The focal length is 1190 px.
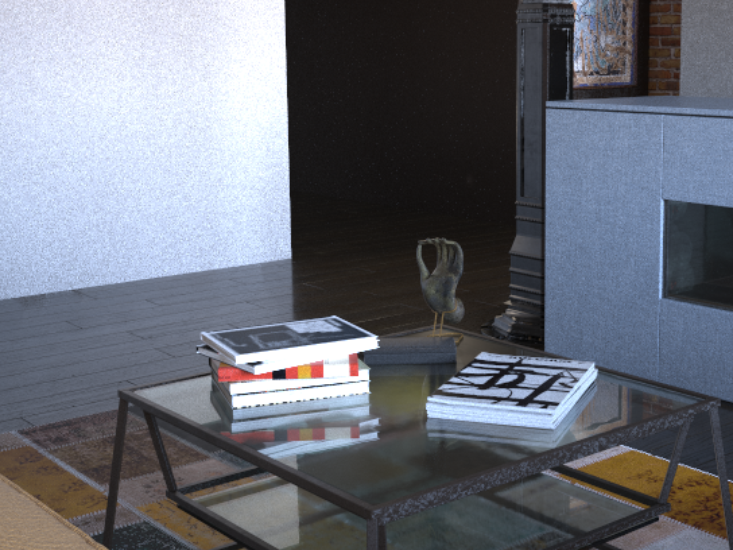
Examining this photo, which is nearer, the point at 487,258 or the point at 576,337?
the point at 576,337

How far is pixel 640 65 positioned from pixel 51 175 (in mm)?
3711

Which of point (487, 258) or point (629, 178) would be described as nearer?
point (629, 178)

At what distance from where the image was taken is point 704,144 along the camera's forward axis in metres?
3.28

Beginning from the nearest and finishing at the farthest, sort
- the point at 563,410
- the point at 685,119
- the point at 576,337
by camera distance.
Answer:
the point at 563,410, the point at 685,119, the point at 576,337

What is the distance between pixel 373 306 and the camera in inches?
186

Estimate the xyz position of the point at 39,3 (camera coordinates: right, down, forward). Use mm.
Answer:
(-1314, -1099, 4938)

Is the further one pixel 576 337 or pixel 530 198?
pixel 530 198

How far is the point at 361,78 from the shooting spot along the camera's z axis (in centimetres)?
772

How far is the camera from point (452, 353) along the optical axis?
2.33 m

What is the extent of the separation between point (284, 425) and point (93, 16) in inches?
138

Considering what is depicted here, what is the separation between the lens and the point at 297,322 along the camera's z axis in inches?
90.0

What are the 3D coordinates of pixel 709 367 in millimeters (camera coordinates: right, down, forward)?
(985, 267, 3374)

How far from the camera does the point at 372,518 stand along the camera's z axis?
161 cm

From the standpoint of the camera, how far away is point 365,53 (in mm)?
7650

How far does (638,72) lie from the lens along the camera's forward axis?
23.4 ft

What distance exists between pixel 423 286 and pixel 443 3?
476cm

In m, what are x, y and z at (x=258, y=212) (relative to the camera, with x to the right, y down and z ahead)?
(-0.51, -0.30, 5.69)

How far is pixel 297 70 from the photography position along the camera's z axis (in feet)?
27.3

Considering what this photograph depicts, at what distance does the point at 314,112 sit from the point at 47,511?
21.5ft

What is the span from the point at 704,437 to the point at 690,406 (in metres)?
1.15

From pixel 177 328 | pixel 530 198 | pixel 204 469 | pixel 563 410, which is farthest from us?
pixel 177 328

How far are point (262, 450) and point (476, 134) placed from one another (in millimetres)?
5200
